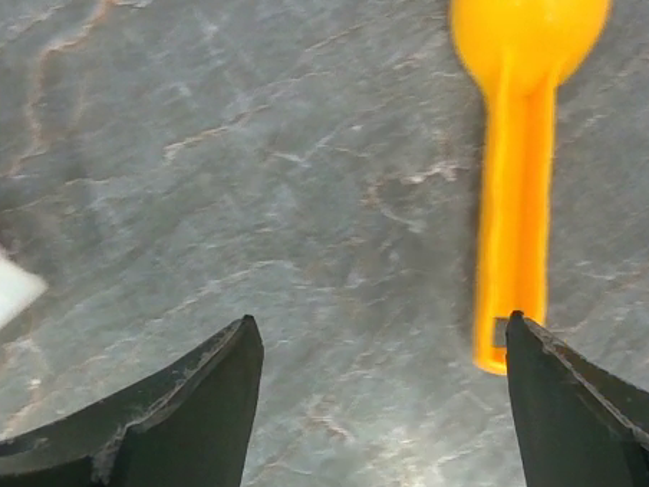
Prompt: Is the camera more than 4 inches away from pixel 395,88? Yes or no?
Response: Yes.

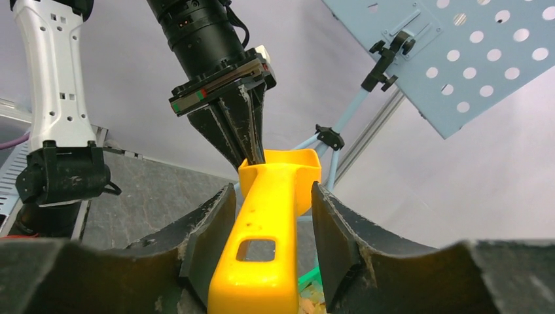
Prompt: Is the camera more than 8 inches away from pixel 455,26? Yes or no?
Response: Yes.

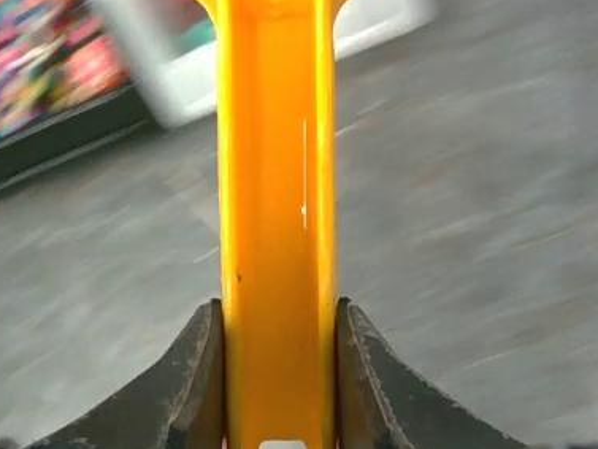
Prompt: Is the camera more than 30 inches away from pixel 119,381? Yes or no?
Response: No.

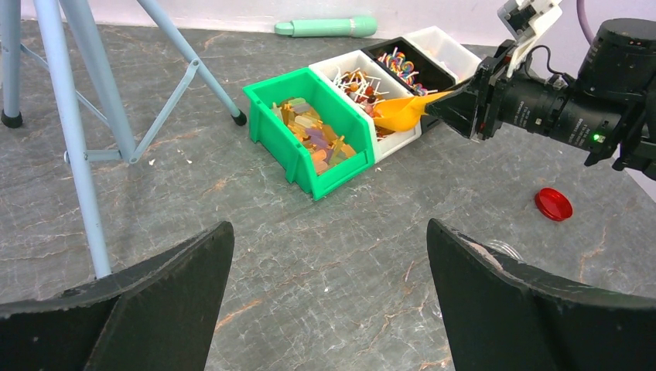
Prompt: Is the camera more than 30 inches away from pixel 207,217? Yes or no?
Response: No.

